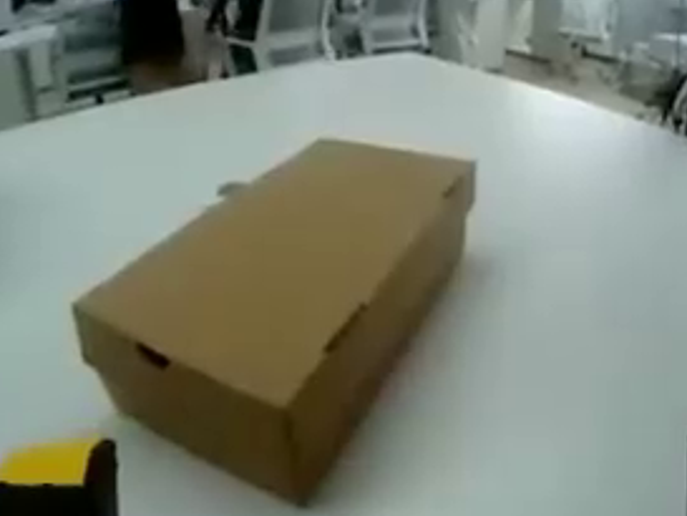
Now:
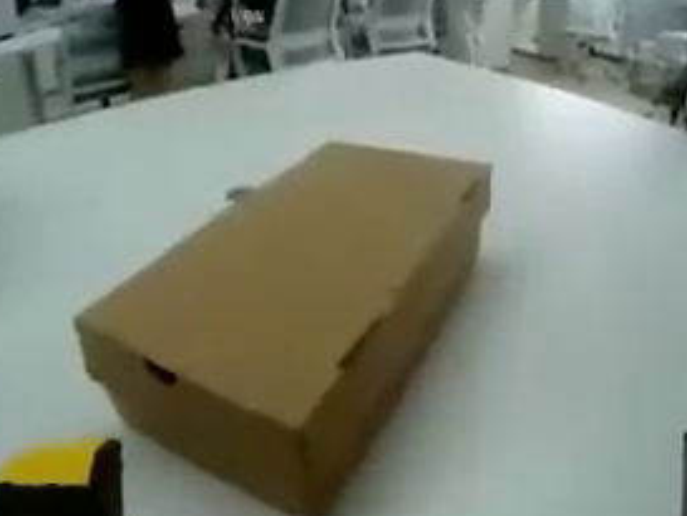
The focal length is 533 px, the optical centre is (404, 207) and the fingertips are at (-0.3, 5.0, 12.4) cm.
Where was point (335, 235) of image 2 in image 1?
[323, 228]
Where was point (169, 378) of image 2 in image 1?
[162, 362]
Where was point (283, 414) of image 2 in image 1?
[269, 395]
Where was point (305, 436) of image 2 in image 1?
[291, 416]
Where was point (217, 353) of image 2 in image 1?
[208, 340]
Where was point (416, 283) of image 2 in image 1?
[397, 276]
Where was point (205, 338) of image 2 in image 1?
[196, 326]
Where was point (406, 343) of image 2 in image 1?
[388, 334]
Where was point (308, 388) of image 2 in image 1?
[294, 370]
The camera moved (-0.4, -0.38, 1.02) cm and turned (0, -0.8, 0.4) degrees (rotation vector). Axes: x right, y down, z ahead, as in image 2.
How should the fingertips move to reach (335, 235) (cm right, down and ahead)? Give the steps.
In image 1: (323, 228)
Lens distortion: small
With the camera's turn undone = (323, 228) rotated by (0, 0.8, -0.4) degrees = (331, 228)
Parallax in y = 228 - 235 = -7 px, too small to triangulate
Estimated depth ≈ 34.0 cm
Right of the camera = (x - centre x) * depth / focal length = (335 - 404) * 34.0 / 533 = -4.4 cm
Down from the camera = (y - centre y) * depth / focal length = (235 - 207) * 34.0 / 533 = 1.8 cm
From the fingertips = (right, down, depth) - fingertips = (-4.4, 1.8, 34.0) - (-0.3, 5.0, 12.4) = (-4.1, -3.2, 21.6) cm
Would closing now pinch that exact spot? no
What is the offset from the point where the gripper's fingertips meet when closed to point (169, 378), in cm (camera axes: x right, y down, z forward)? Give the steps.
In image 1: (162, 362)
Lens distortion: too large to triangulate
Estimated depth ≈ 23.5 cm
Right of the camera ≈ -11.6 cm
Down from the camera ≈ 8.5 cm
From the fingertips = (right, down, depth) - fingertips = (-11.6, 8.5, 23.5) - (-0.3, 5.0, 12.4) = (-11.3, 3.5, 11.1) cm
Would closing now pinch that exact spot? no
